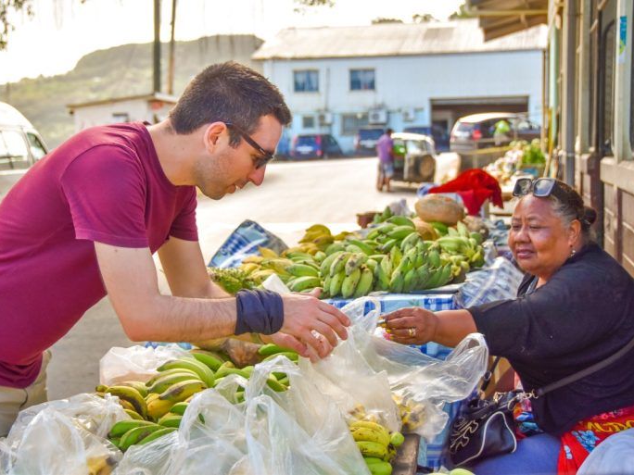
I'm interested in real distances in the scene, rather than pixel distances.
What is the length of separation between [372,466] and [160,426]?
0.74 metres

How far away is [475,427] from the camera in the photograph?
3624 millimetres

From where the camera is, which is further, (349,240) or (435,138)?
(435,138)

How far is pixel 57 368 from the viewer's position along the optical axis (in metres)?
7.57

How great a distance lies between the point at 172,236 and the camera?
326 centimetres

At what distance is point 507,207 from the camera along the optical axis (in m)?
15.2

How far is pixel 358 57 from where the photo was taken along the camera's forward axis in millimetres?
52997

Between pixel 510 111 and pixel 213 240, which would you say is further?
pixel 510 111

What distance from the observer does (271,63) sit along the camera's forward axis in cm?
5354

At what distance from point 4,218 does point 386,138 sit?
76.2ft

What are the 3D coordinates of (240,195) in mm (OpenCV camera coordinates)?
(-2293, -1251, 25088)

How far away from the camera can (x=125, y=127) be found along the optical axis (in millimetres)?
2765

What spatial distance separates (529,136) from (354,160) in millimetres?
10365

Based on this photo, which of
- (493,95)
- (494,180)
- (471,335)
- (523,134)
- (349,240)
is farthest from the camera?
(493,95)

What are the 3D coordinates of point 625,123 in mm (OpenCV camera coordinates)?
(2221, -822, 6058)

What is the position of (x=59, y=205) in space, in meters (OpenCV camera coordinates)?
(-0.78, -0.10, 2.53)

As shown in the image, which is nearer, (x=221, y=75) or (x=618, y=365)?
(x=221, y=75)

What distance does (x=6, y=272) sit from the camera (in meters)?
2.55

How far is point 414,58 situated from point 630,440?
167 ft

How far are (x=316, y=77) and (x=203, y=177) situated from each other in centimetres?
5214

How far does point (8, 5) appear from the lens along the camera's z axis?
195 inches

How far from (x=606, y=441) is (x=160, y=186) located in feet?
6.13

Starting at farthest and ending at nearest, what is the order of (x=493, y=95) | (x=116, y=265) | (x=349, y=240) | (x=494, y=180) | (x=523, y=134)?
(x=493, y=95) → (x=523, y=134) → (x=494, y=180) → (x=349, y=240) → (x=116, y=265)
